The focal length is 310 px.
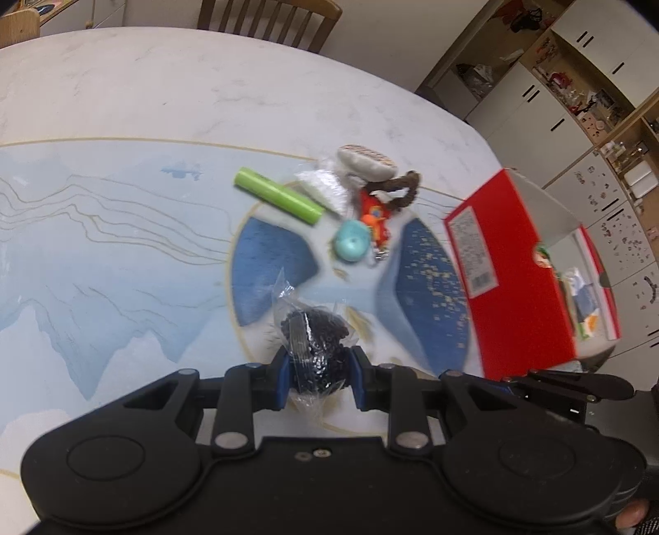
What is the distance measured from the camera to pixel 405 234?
1.051 ft

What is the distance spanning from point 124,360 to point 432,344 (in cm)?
25.6

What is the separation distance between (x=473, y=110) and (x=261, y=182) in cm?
277.0

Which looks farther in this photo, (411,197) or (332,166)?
(411,197)

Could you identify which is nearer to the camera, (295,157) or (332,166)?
(332,166)

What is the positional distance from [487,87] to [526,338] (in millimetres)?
2799

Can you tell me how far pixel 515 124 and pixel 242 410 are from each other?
263.1 centimetres

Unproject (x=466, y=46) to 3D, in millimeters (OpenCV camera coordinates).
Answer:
(1394, -2299, 2103)

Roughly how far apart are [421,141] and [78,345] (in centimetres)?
50.3

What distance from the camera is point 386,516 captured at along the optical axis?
0.040 meters

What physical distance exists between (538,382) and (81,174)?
394 mm

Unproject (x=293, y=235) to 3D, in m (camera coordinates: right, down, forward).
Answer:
(-0.025, -0.038, 0.259)

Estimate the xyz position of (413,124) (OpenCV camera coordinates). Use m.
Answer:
(0.151, -0.262, 0.454)

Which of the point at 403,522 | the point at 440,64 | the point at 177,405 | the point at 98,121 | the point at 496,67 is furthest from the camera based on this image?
the point at 440,64

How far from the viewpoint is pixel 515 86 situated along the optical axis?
5.695ft

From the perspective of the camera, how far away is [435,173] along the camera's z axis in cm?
41.0

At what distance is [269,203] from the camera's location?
0.262 metres

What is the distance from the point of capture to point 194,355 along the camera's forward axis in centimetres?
18.6

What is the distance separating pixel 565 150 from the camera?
146.6 centimetres

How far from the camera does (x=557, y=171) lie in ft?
5.114

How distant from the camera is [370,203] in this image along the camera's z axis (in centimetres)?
28.4

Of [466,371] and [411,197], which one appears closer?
[466,371]

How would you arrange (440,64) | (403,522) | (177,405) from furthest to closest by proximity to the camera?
(440,64), (177,405), (403,522)
